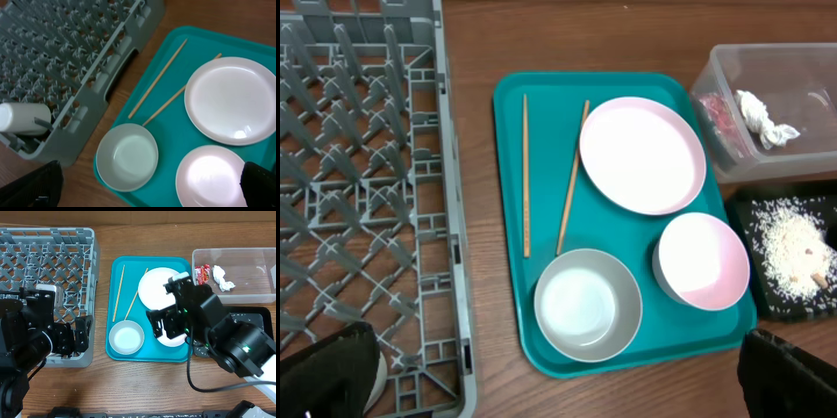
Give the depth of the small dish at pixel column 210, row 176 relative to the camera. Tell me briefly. Maybe 0.317 m.
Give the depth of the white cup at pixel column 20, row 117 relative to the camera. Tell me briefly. Maybe 0.384 m.
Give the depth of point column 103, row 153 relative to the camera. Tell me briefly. Maybe 0.372 m.
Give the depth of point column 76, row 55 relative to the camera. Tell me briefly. Maybe 0.511 m.
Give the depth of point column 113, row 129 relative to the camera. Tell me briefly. Maybe 0.370 m.
